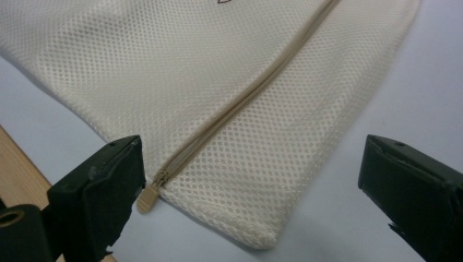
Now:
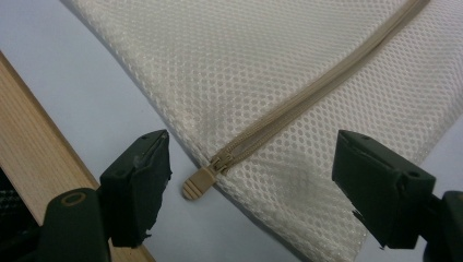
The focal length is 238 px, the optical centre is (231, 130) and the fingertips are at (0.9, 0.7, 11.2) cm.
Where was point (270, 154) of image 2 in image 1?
[197, 165]
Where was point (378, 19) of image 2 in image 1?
[283, 42]
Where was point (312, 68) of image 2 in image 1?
[228, 93]
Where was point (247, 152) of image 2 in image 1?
[180, 167]
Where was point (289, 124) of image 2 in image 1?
[211, 139]
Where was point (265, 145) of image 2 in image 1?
[193, 159]
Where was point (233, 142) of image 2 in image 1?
[166, 162]
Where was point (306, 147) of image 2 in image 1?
[225, 154]
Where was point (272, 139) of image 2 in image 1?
[198, 153]
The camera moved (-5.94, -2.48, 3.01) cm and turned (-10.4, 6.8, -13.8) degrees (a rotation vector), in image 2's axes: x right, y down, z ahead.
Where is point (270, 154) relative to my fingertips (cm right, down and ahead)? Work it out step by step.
Match in image 1: (197, 165)
Lens distortion: small
Corrected for the turn = (197, 165) rotated by (10.4, -6.8, 13.8) degrees = (166, 110)
Parallax in x = 166 - 270 = -104 px
Pixels from centre = 166 - 231 = -65 px
Depth = (focal length * move right - pixels from centre * move ahead) / parallax = (238 * (-5.94) - (-65) * 3.01) / (-104) = (-1413.72 - (-195.65)) / (-104) = -1218.07 / (-104) = 11.7 cm
Right of the camera = (x - centre x) * depth / focal length = (270 - 231) * 11.7 / 238 = 1.9 cm
Down from the camera = (y - centre y) * depth / focal length = (154 - 130) * 11.7 / 238 = 1.2 cm
Offset = (right, down, depth) - fingertips = (1.9, 1.2, 11.7) - (0.9, 0.7, 11.2) = (1.0, 0.5, 0.5) cm
Would the fingertips close on that exact spot? yes
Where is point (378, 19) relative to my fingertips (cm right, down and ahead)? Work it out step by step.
Match in image 1: (283, 42)
Lens distortion: small
Corrected for the turn = (283, 42) rotated by (10.4, -6.8, 13.8) degrees = (283, 5)
Parallax in x = 283 - 378 = -95 px
Pixels from centre = 283 - 231 = 52 px
Depth = (focal length * move right - pixels from centre * move ahead) / parallax = (238 * (-5.94) - 52 * 3.01) / (-95) = (-1413.72 - 156.52) / (-95) = -1570.24 / (-95) = 16.5 cm
Right of the camera: about 10.3 cm
Down from the camera: about -7.8 cm
Offset = (right, down, depth) - fingertips = (10.3, -7.8, 16.5) - (0.9, 0.7, 11.2) = (9.4, -8.5, 5.3) cm
Would the fingertips close on that exact spot? no
